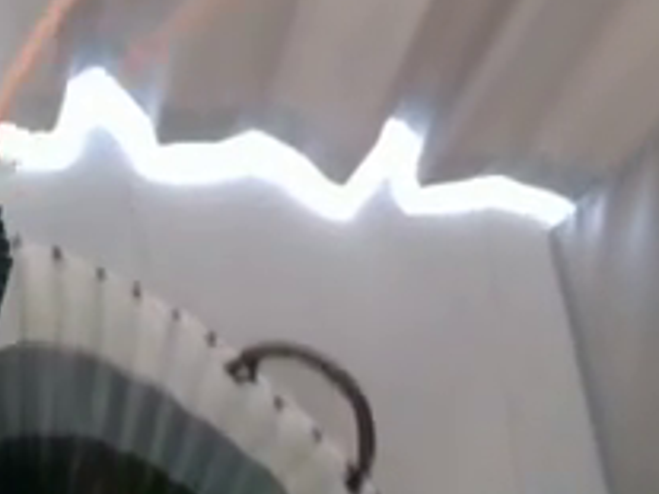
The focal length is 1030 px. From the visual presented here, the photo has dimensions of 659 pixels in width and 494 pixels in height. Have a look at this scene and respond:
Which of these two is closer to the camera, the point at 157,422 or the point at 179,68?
the point at 157,422

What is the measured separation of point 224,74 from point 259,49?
68mm

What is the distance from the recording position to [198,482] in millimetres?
1009

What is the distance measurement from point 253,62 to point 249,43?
0.141ft

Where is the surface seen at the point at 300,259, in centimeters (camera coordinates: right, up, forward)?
(-4.1, -1.7, 143.3)

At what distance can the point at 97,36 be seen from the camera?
51.12 inches

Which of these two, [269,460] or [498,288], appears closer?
[269,460]

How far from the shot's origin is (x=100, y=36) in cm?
130.1

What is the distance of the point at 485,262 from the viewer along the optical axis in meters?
1.514

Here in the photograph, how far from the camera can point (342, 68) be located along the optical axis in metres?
1.314

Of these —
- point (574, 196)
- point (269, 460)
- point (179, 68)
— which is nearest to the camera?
point (269, 460)

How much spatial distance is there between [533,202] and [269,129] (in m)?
0.427

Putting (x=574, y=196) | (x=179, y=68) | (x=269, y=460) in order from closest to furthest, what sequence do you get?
(x=269, y=460) < (x=179, y=68) < (x=574, y=196)

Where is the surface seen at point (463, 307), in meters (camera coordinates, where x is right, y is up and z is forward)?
(0.186, -0.084, 1.468)

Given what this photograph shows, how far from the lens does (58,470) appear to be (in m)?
1.033

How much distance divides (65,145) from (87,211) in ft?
0.348

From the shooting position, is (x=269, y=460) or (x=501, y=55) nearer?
(x=269, y=460)

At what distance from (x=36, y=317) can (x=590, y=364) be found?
0.849m

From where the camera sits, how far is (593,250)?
4.954ft

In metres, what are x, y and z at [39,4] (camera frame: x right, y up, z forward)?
(-0.332, 0.277, 1.181)

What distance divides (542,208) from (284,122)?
0.427 m

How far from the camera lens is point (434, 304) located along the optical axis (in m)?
1.457

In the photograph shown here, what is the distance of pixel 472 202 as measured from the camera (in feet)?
5.080
